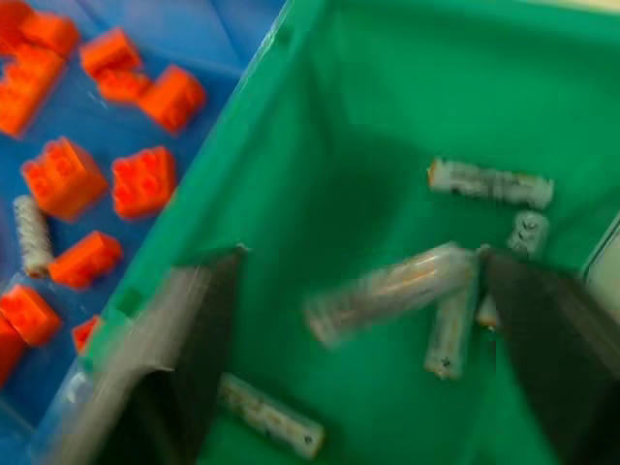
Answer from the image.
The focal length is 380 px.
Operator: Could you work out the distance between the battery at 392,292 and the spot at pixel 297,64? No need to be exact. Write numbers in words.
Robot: Ten centimetres
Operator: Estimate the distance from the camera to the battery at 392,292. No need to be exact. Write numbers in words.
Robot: Sixteen centimetres
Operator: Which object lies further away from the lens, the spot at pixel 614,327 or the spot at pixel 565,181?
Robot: The spot at pixel 565,181
